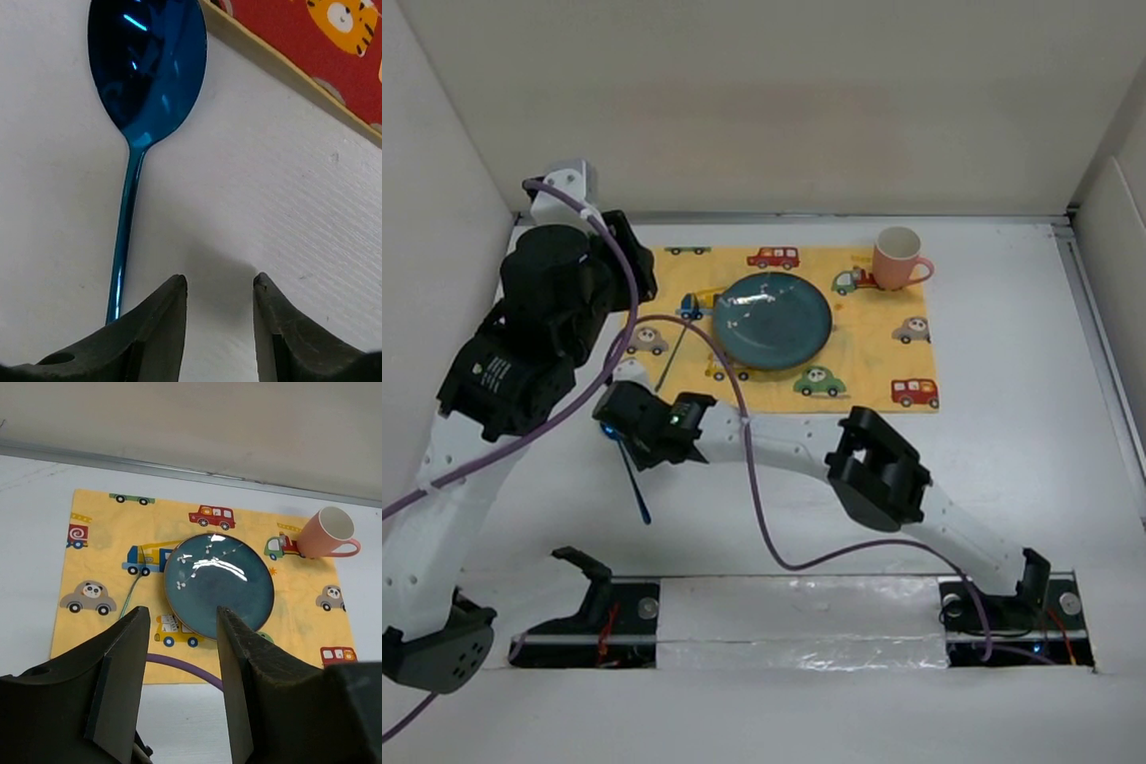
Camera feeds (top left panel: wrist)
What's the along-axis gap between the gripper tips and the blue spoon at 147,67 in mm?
44 millimeters
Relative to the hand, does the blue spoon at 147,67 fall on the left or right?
Left
